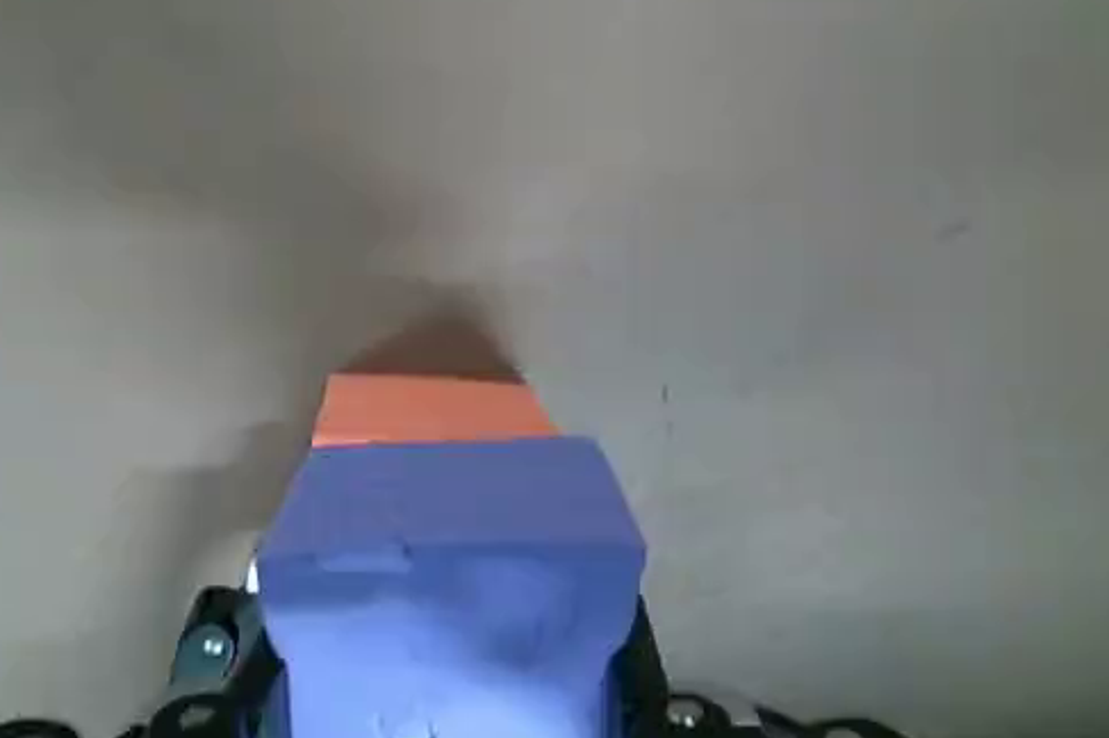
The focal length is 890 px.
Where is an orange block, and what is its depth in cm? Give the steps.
Position in the image: (426, 411)
Opposite edges: (318, 410), (539, 403)
Size in the image = √((539 − 318)² + (410 − 403)²) = 221 px
Physical size ≈ 6.2 cm
Distance from the camera = focal length × physical size / size in the image = 890 × 6.2 / 221 = 25.0 cm
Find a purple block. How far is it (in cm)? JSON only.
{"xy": [447, 632], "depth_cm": 13.0}
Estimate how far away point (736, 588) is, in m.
0.290
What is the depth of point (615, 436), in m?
0.275
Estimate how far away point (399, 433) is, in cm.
20.6
